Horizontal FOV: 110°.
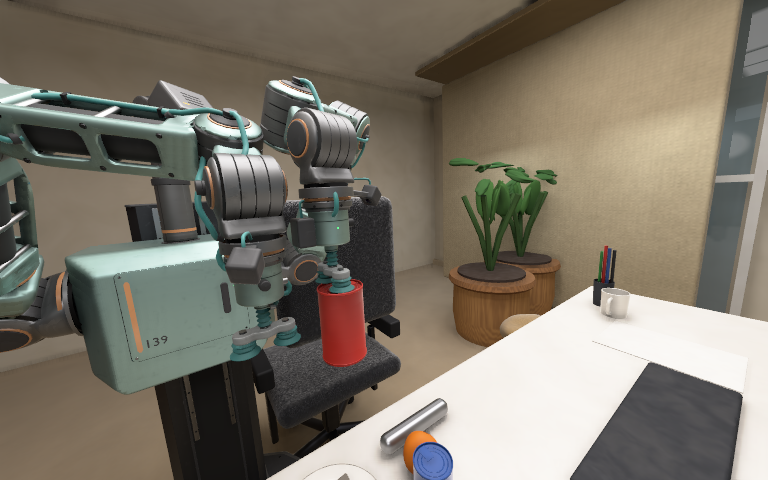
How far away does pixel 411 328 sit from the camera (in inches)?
97.65

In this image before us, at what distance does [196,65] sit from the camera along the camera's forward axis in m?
2.564

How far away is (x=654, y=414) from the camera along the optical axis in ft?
1.891

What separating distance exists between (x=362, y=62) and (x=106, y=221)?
2924 millimetres

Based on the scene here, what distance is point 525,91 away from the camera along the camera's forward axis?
8.800 ft

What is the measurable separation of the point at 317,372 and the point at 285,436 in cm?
59.5

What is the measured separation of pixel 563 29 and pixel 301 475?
3415 mm

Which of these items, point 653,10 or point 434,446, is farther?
point 653,10

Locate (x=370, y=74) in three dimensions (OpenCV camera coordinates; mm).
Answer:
(-168, -2061, 3365)

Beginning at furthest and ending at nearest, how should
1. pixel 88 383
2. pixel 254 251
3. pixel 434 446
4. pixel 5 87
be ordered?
pixel 88 383 → pixel 434 446 → pixel 5 87 → pixel 254 251

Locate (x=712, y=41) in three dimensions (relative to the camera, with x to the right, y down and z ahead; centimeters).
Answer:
(209.8, -126.8, 172.6)

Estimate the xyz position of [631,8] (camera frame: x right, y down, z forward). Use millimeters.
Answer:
(1834, -1716, 2003)

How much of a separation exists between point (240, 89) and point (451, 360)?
127.63 inches

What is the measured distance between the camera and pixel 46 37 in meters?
2.037

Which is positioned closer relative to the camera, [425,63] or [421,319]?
[421,319]

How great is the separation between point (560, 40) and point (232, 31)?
289.9 centimetres

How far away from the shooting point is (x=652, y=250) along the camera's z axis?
2084 mm

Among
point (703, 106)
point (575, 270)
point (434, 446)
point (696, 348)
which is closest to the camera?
point (434, 446)

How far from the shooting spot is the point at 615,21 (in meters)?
2.083

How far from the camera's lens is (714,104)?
1.752 m

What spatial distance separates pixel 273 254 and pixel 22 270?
429mm

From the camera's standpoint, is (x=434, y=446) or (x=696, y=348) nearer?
(x=434, y=446)

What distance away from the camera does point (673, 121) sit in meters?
1.907
